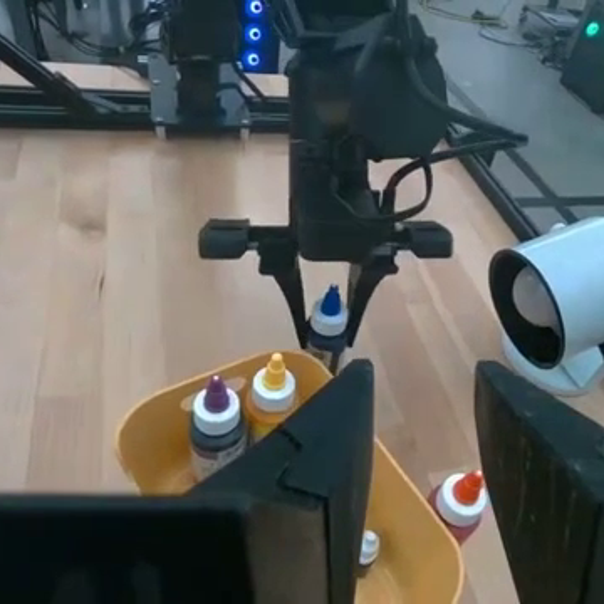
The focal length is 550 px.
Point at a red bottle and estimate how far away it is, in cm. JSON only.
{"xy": [458, 495], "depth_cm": 32.2}
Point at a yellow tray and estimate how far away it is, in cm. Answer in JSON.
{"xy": [415, 576], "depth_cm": 34.3}
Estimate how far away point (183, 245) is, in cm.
56.9
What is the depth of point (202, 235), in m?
0.371
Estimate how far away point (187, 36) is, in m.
0.632
